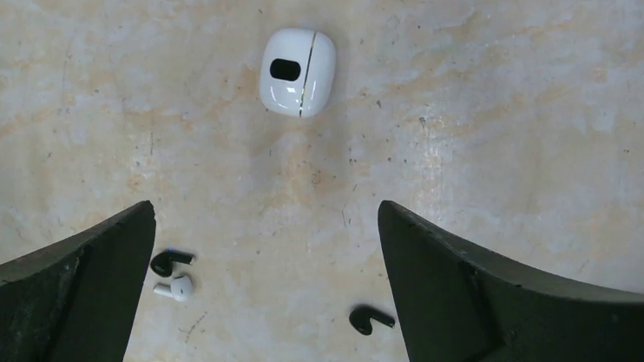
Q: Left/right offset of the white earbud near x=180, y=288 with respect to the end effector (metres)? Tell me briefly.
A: Estimate: 0.065m to the left.
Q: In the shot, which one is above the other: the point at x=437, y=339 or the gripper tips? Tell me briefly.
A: The gripper tips appear above the point at x=437, y=339 in the shot.
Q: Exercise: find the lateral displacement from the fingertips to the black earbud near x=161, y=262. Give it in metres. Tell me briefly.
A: Best guess: 0.080m to the left.
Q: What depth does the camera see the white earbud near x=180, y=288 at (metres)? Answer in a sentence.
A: The white earbud near x=180, y=288 sits about 0.270m away.
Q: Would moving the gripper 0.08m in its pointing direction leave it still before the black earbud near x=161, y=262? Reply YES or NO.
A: NO.
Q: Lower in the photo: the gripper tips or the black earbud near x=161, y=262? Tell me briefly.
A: In the photo, the black earbud near x=161, y=262 appears lower than the gripper tips.
